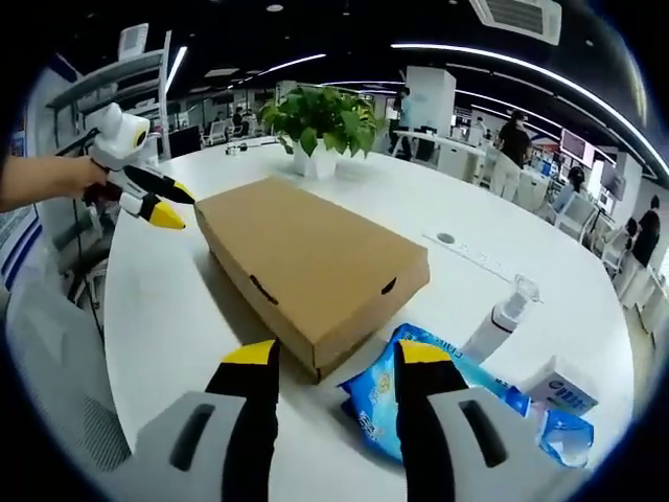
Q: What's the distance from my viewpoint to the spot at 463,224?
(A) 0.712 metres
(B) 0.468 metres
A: B
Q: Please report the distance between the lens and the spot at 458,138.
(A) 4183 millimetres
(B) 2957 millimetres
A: A
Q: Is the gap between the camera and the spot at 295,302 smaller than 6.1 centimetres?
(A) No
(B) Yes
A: A
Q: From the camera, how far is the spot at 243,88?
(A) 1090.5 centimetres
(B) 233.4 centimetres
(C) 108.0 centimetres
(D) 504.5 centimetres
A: D
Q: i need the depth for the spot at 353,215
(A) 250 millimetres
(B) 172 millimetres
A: A
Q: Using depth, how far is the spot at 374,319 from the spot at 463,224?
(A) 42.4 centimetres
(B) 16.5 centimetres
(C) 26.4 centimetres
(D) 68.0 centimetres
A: A
